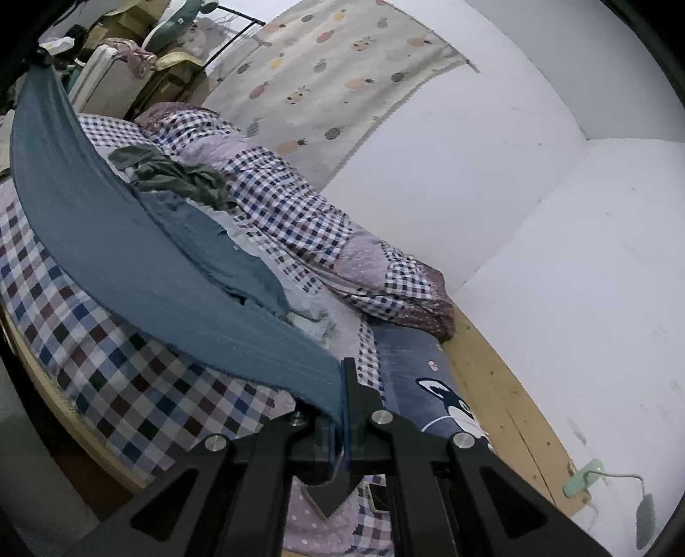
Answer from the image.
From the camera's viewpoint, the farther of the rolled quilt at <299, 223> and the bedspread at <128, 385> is the rolled quilt.
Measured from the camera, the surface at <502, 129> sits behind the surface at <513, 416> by 0.550 m.
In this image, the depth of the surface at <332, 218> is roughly 1.201 m.
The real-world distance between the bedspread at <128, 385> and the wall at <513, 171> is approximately 2.045 m.
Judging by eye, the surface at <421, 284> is 1.187 m from the camera.
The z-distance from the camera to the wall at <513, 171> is 1.325 m.
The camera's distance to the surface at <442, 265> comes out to 1.588 m.
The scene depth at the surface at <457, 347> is 1.179 m.
